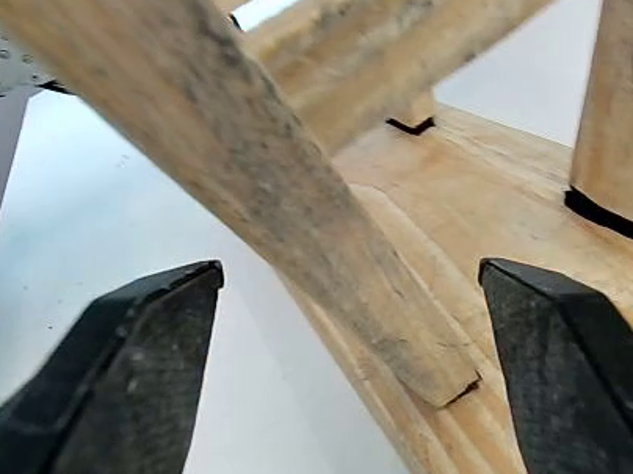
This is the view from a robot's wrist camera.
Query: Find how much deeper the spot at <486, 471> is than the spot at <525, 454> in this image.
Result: 5.3 cm
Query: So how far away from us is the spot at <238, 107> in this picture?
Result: 7.2 cm
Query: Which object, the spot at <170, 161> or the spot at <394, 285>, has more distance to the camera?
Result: the spot at <394, 285>
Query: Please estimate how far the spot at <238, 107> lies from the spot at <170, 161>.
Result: 1.3 cm
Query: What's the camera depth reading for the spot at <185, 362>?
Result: 8.2 cm
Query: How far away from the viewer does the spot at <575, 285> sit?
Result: 7.4 cm
